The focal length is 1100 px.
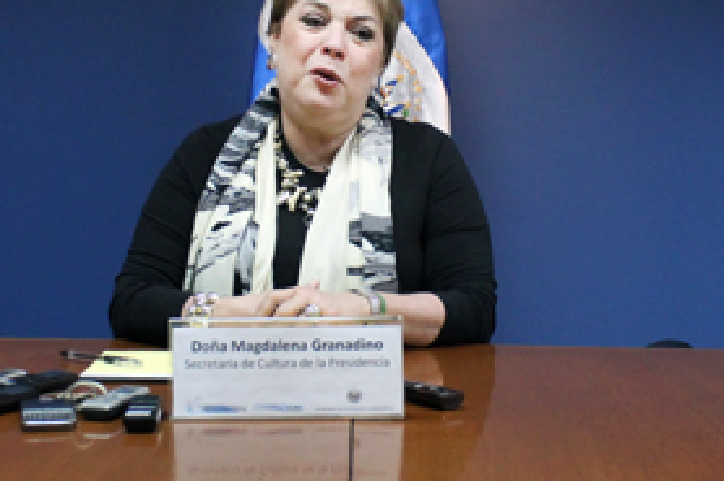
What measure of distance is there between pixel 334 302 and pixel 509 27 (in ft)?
6.17

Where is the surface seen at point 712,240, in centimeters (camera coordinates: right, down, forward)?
(105, 0, 339)

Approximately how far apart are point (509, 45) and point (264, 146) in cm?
144

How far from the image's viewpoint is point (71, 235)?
133 inches

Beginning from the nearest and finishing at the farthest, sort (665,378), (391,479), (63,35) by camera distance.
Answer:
(391,479) → (665,378) → (63,35)

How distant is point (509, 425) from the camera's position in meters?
1.30

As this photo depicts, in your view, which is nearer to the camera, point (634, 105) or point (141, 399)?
point (141, 399)

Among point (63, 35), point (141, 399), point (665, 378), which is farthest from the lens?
point (63, 35)

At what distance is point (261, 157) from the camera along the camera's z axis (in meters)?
2.07

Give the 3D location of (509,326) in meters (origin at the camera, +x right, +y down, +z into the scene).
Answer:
(0.44, 0.26, 3.39)

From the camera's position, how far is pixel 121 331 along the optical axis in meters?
1.81

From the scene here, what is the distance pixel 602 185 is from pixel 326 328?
2.25 meters

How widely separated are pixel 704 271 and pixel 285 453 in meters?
2.54

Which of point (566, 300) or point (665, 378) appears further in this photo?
point (566, 300)

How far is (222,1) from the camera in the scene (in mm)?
3277

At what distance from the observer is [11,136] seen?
10.9ft

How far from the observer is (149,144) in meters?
3.33

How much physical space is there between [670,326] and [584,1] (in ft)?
3.34

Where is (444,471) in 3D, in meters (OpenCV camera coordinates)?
(0.08, 0.23, 1.10)

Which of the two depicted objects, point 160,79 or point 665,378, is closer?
point 665,378

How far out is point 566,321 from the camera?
3.40 meters

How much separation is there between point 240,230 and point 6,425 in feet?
2.48

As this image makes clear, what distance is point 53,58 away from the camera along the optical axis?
10.8ft
